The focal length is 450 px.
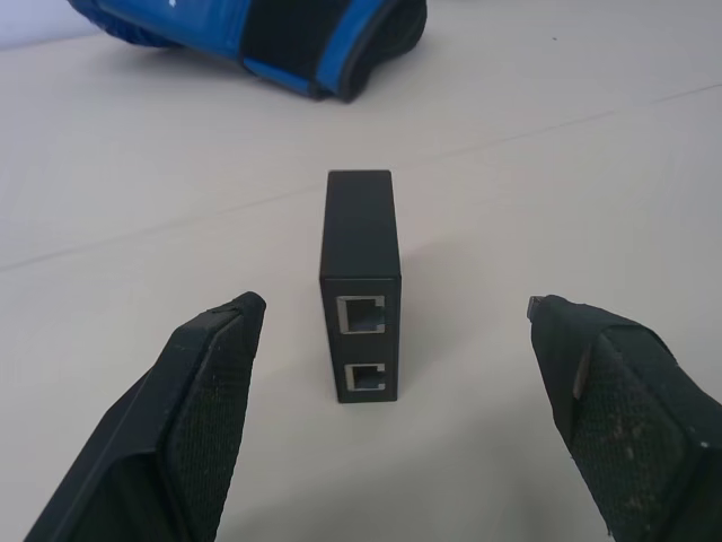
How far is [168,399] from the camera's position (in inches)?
2.43

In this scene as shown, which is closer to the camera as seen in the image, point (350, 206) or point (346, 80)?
point (350, 206)

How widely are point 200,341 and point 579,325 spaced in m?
0.065

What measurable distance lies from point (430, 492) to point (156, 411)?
0.074 metres

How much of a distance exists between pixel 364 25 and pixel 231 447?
0.275 meters

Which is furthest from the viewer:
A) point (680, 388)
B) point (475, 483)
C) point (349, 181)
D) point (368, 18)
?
point (368, 18)

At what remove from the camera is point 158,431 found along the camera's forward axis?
0.057 metres

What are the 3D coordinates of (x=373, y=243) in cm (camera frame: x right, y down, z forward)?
(0.3, -0.8, 11.5)

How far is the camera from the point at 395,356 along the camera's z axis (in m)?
0.123

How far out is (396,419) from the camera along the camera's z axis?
0.131 m

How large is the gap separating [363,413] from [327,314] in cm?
3.9

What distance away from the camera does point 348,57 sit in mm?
281

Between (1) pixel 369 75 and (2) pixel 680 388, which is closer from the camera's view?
(2) pixel 680 388

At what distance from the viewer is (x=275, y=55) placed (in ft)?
0.990

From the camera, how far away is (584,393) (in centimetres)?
7.6

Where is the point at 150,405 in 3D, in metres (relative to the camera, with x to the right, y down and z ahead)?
(-0.029, 0.018, 0.061)

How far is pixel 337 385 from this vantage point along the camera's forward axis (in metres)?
0.130

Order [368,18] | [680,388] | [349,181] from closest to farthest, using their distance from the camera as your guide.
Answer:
[680,388]
[349,181]
[368,18]

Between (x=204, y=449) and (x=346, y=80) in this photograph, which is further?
(x=346, y=80)

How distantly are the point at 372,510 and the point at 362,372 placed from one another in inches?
1.41

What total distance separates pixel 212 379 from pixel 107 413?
0.015 m

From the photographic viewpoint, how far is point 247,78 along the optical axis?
12.92 inches

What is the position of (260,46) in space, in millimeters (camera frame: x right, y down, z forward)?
(-70, -157, 306)
